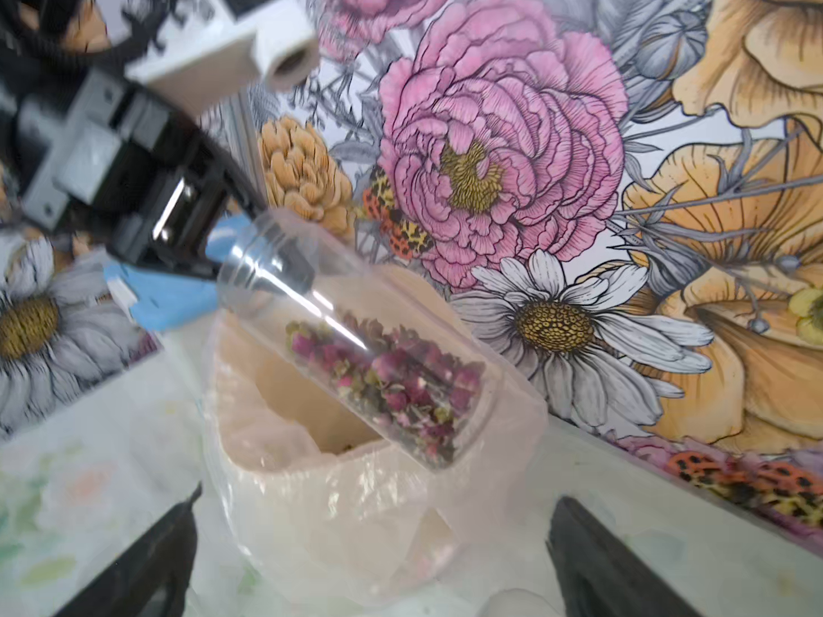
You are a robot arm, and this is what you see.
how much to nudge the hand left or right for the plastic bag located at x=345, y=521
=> Should be 0.6 in left.
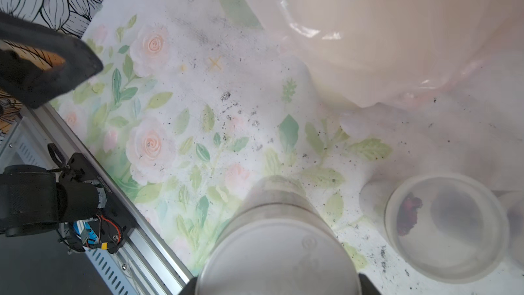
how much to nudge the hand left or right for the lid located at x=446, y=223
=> Should be 3.6 in right.
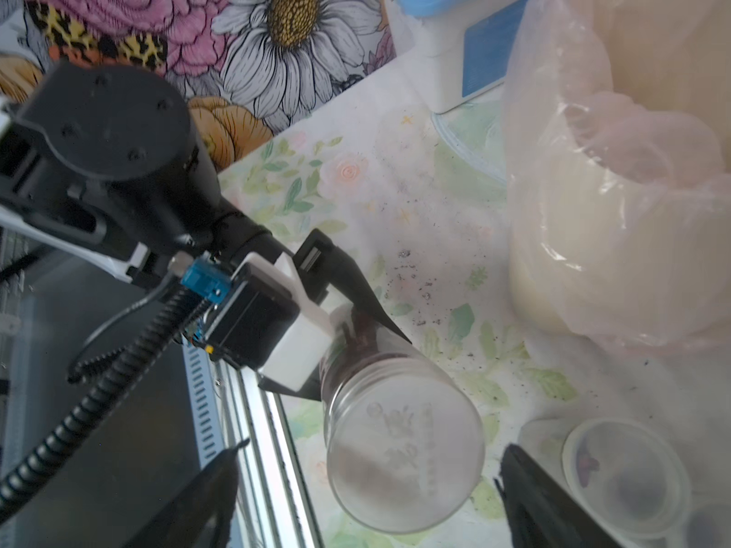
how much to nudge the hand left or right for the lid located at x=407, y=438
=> Should be 0.6 in right.
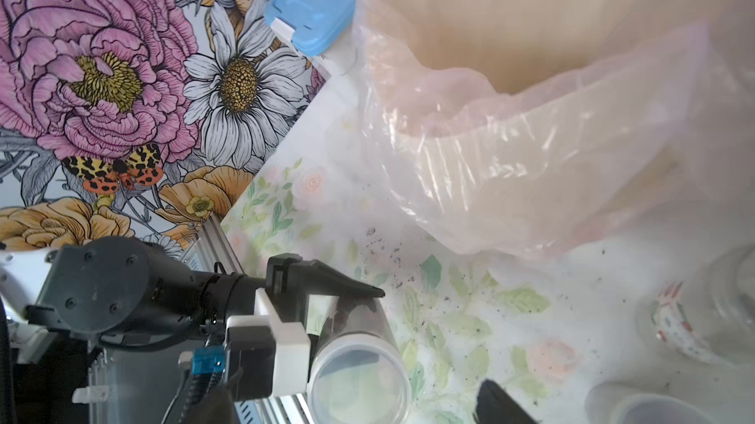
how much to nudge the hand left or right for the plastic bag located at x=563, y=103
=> Should be 3.8 in right.
